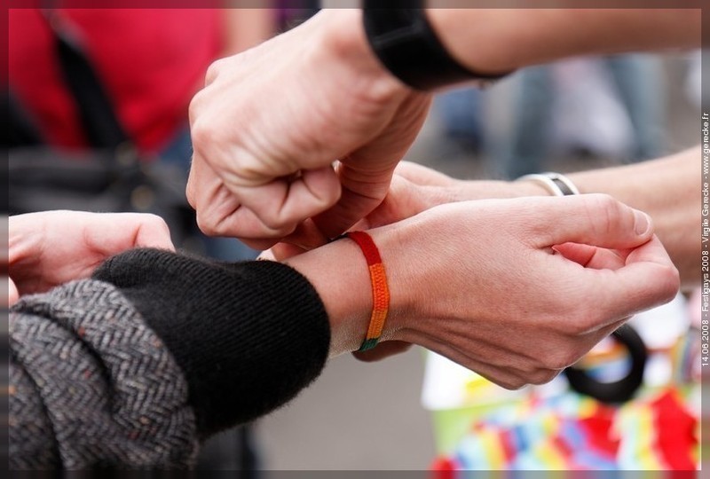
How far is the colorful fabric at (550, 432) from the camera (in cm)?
119.8
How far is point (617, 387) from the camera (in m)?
1.08
